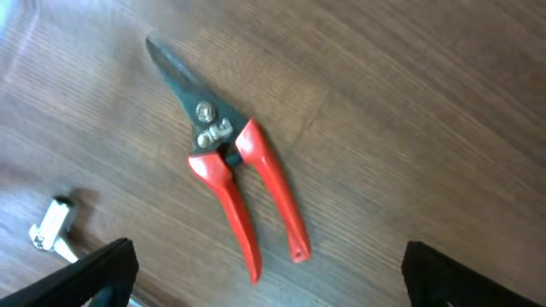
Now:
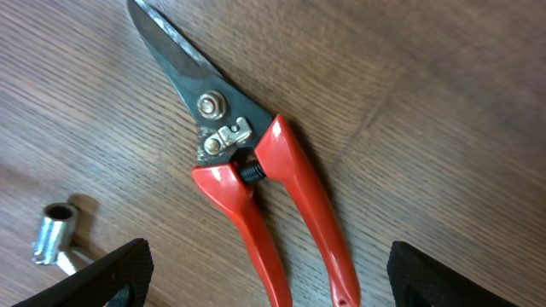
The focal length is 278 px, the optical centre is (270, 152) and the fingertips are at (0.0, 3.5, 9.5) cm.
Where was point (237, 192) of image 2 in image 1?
[222, 172]
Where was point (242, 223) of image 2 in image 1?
[226, 194]
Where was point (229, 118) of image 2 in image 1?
[217, 121]
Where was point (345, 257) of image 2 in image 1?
[298, 216]
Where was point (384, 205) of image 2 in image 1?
[321, 182]
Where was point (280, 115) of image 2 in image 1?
[252, 118]
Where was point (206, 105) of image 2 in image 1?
[203, 110]
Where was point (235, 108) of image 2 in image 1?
[222, 114]
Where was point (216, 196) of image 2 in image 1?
[206, 176]
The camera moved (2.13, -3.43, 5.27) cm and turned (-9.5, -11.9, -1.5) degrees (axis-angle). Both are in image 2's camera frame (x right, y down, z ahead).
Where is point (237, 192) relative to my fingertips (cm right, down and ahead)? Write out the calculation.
In image 1: (222, 172)
Lens distortion: small
Corrected for the turn = (222, 172) rotated by (9.5, 11.9, 1.5) degrees = (280, 125)
Disparity in y = 125 - 192 = -67 px
Pixels from centre = 125 - 152 = -27 px
Depth = (focal length · move down - pixels from centre · move ahead) / disparity = (278 · (-3.43) - (-27) · 5.27) / (-67) = (-953.54 - (-142.29)) / (-67) = -811.25 / (-67) = 12.1 cm
Right of the camera = (x - centre x) · depth / focal length = (237 - 270) · 12.1 / 278 = -1.4 cm
Down from the camera = (y - centre y) · depth / focal length = (192 - 152) · 12.1 / 278 = 1.7 cm
From the fingertips = (right, down, depth) - fingertips = (-1.4, 1.7, 12.1) - (0.0, 3.5, 9.5) = (-1.4, -1.8, 2.6) cm
Between the fingers? no
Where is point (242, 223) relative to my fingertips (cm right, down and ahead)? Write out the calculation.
In image 1: (226, 194)
Lens distortion: small
Corrected for the turn = (226, 194) rotated by (9.5, 11.9, 1.5) degrees = (284, 147)
Disparity in y = 147 - 223 = -76 px
Pixels from centre = 147 - 152 = -5 px
Depth = (focal length · move down - pixels from centre · move ahead) / disparity = (278 · (-3.43) - (-5) · 5.27) / (-76) = (-953.54 - (-26.35)) / (-76) = -927.19 / (-76) = 12.2 cm
Right of the camera = (x - centre x) · depth / focal length = (242 - 270) · 12.2 / 278 = -1.2 cm
Down from the camera = (y - centre y) · depth / focal length = (223 - 152) · 12.2 / 278 = 3.1 cm
From the fingertips = (right, down, depth) - fingertips = (-1.2, 3.1, 12.2) - (0.0, 3.5, 9.5) = (-1.2, -0.4, 2.7) cm
Between the fingers? no
